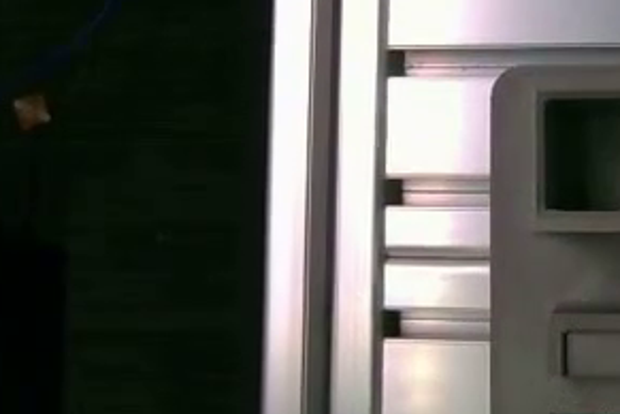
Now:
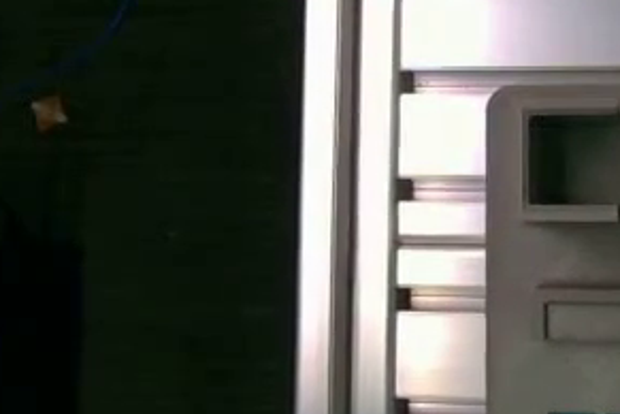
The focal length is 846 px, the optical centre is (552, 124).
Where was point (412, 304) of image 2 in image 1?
[401, 329]
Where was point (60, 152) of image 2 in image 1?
[43, 152]
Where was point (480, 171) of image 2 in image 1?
[484, 170]
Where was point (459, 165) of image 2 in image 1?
[458, 162]
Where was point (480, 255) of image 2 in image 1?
[484, 271]
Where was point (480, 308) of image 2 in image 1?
[484, 335]
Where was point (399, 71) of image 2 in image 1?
[387, 50]
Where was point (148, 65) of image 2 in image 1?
[134, 61]
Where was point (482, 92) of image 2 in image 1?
[485, 75]
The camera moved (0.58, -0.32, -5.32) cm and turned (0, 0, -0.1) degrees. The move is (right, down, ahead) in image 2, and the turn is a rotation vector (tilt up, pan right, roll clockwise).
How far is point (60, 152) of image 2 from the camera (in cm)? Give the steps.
Same point in image 1: (43, 152)
Lens distortion: too large to triangulate
Estimated depth ≈ 126.7 cm
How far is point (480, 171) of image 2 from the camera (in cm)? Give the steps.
Same point in image 1: (484, 170)
Lens distortion: small
Corrected for the turn = (484, 170) rotated by (0, 0, 0.1) degrees = (484, 170)
Parallax in x = 484 − 480 = 4 px, too small to triangulate
Estimated depth ≈ 31.1 cm
